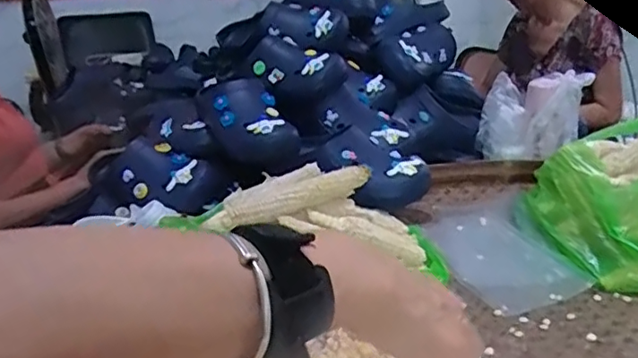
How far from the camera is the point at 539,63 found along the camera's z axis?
1.715 metres

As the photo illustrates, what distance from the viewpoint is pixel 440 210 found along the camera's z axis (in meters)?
1.045

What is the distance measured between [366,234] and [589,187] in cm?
35.3

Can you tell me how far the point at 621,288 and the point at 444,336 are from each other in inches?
23.17

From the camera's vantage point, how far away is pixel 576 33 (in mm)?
1605

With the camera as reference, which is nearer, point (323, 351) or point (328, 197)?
point (323, 351)

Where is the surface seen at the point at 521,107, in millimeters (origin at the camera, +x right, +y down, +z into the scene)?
(406, -143, 1169)

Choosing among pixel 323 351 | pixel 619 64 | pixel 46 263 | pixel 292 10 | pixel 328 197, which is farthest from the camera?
pixel 619 64

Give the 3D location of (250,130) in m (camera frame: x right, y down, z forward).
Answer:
(-0.107, -0.076, 0.909)

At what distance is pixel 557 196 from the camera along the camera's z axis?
0.894 metres

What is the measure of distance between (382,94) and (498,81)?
0.827 ft

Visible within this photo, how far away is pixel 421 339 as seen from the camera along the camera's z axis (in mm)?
304

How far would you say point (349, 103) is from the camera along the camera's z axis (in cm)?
103.8

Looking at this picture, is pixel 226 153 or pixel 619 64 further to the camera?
pixel 619 64

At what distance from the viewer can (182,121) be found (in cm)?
106.6

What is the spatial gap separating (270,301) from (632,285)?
70.6 cm

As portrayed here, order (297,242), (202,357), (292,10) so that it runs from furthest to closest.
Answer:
(292,10) → (297,242) → (202,357)

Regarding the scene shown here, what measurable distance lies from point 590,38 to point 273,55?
966 mm

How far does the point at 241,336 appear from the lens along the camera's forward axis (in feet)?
0.763

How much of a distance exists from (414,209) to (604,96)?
35.72 inches

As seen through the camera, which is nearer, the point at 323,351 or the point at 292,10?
the point at 323,351

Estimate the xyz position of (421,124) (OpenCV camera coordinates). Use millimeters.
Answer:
(201, -106, 1146)

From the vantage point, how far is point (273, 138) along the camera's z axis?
3.038 feet
